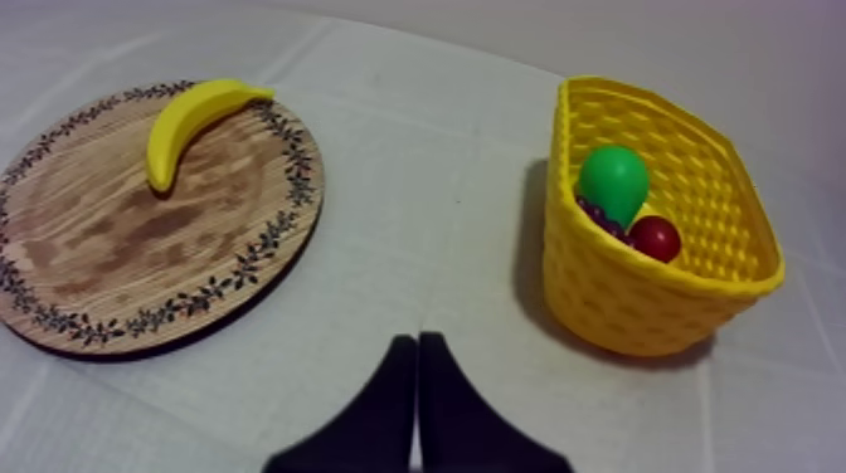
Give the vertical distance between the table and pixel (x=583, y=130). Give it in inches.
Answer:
2.1
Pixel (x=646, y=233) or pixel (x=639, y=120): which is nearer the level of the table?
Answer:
pixel (x=646, y=233)
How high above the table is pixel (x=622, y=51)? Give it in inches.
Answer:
2.4
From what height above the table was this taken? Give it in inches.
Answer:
10.5
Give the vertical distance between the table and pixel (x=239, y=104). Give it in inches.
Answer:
0.7
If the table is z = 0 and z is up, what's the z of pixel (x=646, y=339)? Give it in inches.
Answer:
1.4
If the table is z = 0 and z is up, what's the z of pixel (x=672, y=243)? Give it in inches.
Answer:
1.4
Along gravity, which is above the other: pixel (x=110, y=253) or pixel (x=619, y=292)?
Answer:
pixel (x=619, y=292)
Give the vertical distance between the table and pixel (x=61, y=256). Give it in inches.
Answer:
0.0
